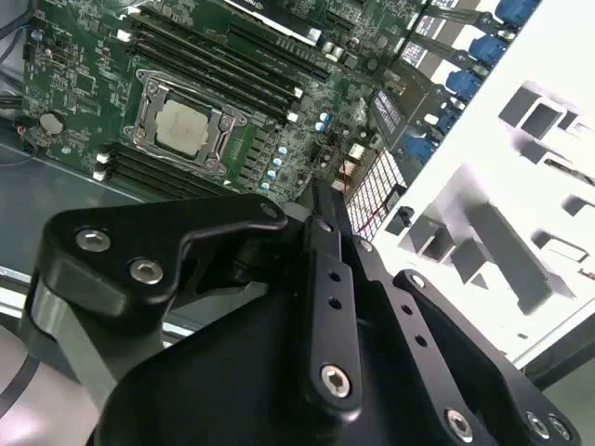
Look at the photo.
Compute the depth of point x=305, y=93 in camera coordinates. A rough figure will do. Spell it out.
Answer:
Three hundred twenty-three millimetres.
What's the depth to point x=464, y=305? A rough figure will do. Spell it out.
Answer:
Four hundred seventy-four millimetres.
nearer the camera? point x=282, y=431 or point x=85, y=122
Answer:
Point x=282, y=431.
